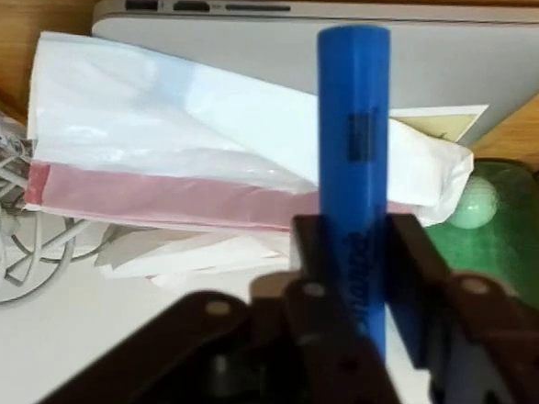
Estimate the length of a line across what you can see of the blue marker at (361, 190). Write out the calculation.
Physical size ≈ 1.6 cm
Edges: (320, 190), (387, 190)
Size in pixels = 387 - 320 = 67 px
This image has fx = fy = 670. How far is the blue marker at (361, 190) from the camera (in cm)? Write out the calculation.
Distance from the camera = focal length * physical size / size in pixels = 670 * 1.6 / 67 = 16.0 cm
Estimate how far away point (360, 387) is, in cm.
9.2
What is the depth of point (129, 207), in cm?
36.4
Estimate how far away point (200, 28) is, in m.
0.268
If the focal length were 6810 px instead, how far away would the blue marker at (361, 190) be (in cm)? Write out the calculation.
Distance from the camera = focal length * physical size / size in pixels = 6810 * 1.6 / 67 = 162.6 cm
